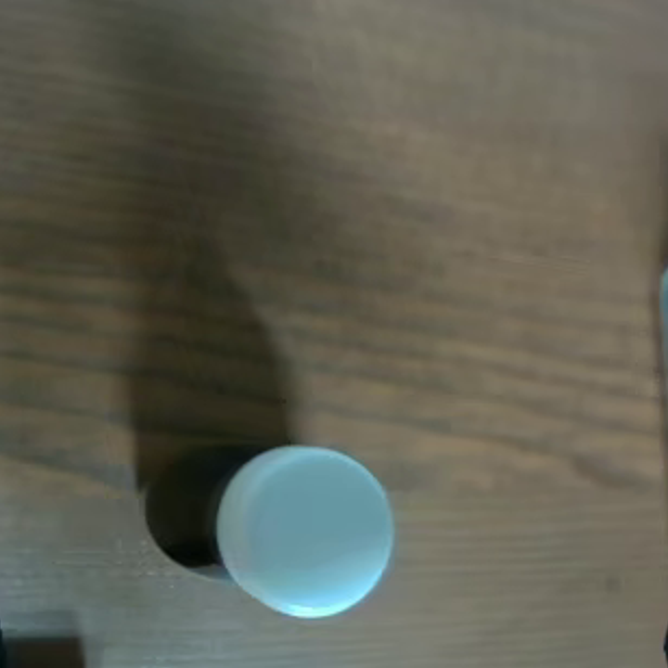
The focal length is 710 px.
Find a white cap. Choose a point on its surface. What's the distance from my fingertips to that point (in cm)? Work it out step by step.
Where the fingertips would meet: pixel (310, 618), depth ≈ 9.5 cm
White cap: pixel (304, 521), depth ≈ 12.4 cm
Forward = object depth - fingertip depth = 12.4 - 9.5 = 2.9 cm
Right of the fingertips ≈ -0.1 cm
Down from the fingertips ≈ -0.7 cm
Distance = √(forward² + right² + down²) = √(2.9² + (-0.1)² + (-0.7)²) = 3.0 cm
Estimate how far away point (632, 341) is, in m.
0.284
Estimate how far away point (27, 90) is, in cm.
22.8
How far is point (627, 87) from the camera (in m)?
0.301
